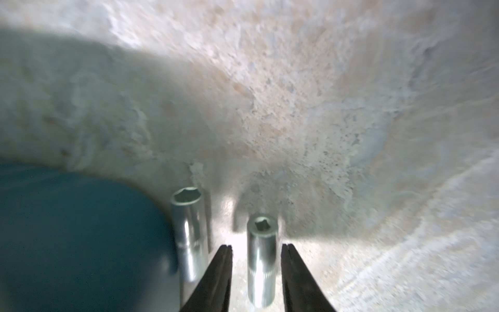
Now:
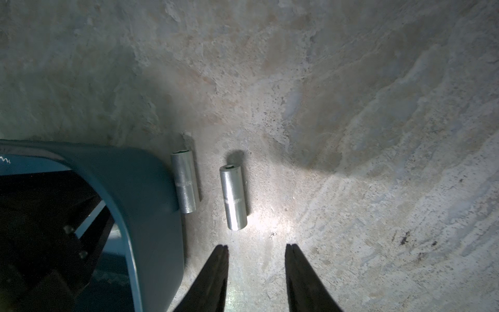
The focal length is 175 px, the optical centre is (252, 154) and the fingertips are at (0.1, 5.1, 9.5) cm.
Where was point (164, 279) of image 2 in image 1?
out of view
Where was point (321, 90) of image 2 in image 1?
[418, 133]
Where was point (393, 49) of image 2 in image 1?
out of view
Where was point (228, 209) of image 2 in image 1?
[253, 281]
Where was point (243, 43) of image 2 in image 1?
[312, 38]
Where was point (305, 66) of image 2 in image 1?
[404, 93]
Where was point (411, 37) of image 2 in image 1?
out of view
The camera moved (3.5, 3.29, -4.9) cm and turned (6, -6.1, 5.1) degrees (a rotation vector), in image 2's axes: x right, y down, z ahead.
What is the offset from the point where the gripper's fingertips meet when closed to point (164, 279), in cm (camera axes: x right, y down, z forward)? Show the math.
Same point in image 1: out of view, so can't triangulate
Depth by eye ≈ 12.4 cm
Right of the camera ≈ -6.3 cm
Down from the camera ≈ 8.3 cm
From the fingertips = (right, down, depth) − fingertips = (-6.3, 8.3, 12.4) − (0.1, 5.1, 9.5) = (-6.4, 3.2, 2.9) cm
Between the fingers? no
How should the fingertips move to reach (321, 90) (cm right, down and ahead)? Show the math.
Same point in image 1: (418, 133)
Lens distortion: small
Corrected for the turn = (418, 133) rotated by (-6, 6.1, -5.1) degrees = (453, 133)
Shift in x = 453 − 321 = 132 px
Pixels from centre = 453 − 252 = 201 px
Depth = (focal length × move right − pixels from centre × move ahead) / shift = (175 × 3.5 − 201 × (-4.9)) / 132 = (612.5 − (-984.9)) / 132 = 1597.4 / 132 = 12.1 cm
Right of the camera ≈ 4.8 cm
Down from the camera ≈ -4.1 cm
From the fingertips = (right, down, depth) − fingertips = (4.8, -4.1, 12.1) − (0.1, 5.1, 9.5) = (4.7, -9.2, 2.6) cm
Between the fingers? no
